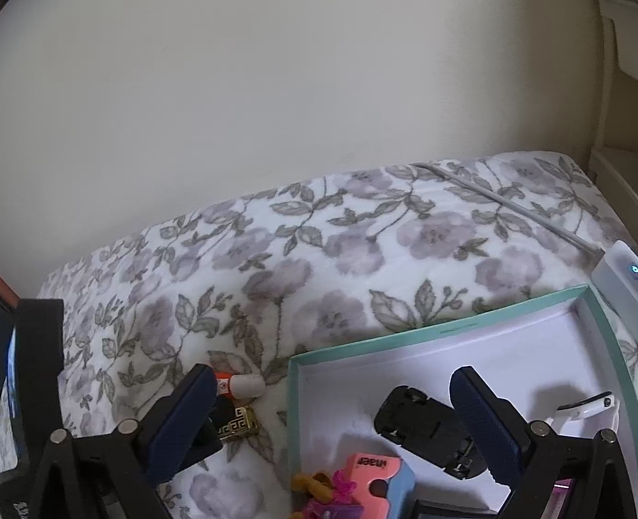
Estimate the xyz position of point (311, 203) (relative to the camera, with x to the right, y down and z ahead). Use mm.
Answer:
(-9, -65, 331)

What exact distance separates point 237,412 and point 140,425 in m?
0.132

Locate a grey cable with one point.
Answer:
[526, 212]

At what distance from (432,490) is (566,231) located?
0.255 m

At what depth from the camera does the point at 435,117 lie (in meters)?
0.307

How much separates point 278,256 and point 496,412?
0.809 feet

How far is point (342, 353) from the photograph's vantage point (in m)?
0.177

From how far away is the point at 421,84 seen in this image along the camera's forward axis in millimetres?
280

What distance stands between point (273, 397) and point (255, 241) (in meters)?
0.178

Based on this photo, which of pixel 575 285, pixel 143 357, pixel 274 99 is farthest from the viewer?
pixel 274 99

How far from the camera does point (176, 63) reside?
0.270 metres

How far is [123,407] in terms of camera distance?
21.9 cm

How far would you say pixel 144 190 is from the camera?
1.359 ft

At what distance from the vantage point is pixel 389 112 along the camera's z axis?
0.312 meters

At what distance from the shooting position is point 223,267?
304 millimetres

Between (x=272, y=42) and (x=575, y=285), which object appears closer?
(x=575, y=285)

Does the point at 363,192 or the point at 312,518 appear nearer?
the point at 312,518

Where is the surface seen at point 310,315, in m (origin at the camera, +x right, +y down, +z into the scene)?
(-0.007, 0.046, 0.231)

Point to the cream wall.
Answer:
(279, 72)
